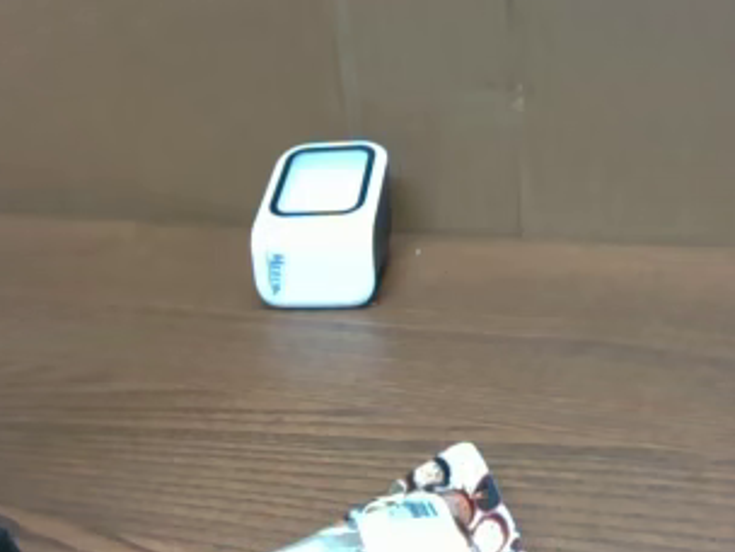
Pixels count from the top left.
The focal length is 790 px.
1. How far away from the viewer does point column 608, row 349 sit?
The depth is 47.2cm.
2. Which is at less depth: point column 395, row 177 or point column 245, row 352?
That's point column 245, row 352.
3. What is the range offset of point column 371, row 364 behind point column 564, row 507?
Point column 371, row 364 is 13.5cm farther back.
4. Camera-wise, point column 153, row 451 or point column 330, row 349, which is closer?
Point column 153, row 451 is closest.
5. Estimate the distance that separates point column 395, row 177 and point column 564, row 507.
I'd say 37.5cm.
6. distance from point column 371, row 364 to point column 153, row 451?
Looks like 13.8cm.
